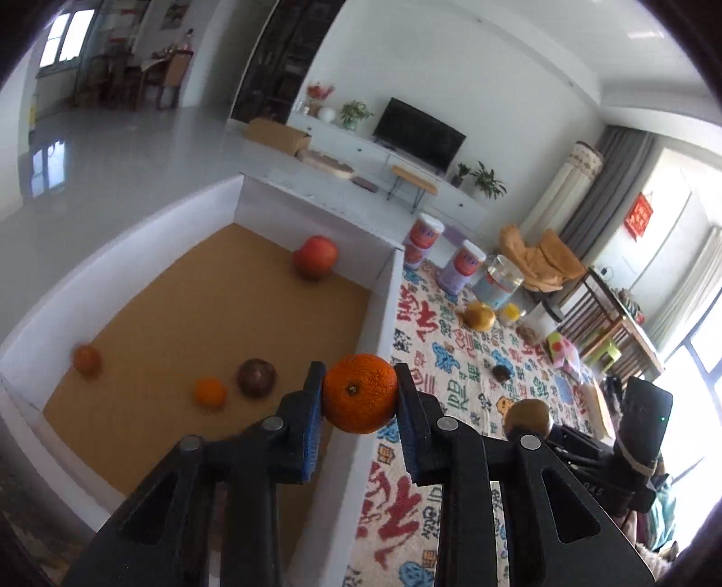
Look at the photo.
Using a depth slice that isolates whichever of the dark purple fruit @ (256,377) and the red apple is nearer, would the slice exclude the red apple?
Yes.

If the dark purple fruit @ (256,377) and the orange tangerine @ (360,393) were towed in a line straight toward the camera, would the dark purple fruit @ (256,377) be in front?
No.

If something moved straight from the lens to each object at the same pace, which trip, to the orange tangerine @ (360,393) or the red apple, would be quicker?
The orange tangerine.

